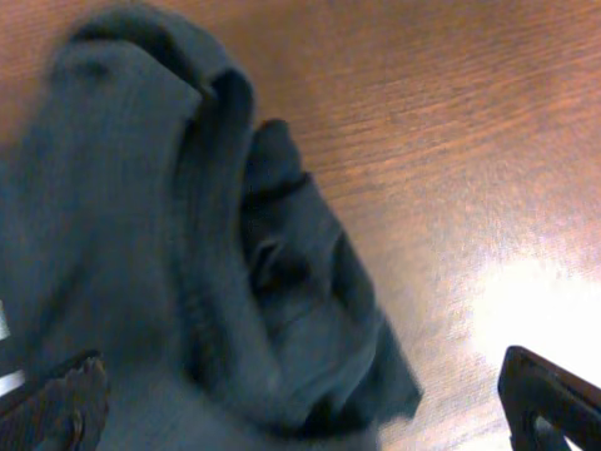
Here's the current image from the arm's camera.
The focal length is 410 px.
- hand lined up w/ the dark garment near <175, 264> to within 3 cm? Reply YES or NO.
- NO.
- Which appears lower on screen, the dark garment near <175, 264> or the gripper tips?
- The gripper tips.
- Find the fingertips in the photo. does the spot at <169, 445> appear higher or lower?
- Lower.
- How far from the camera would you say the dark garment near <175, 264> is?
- 17.1 cm.
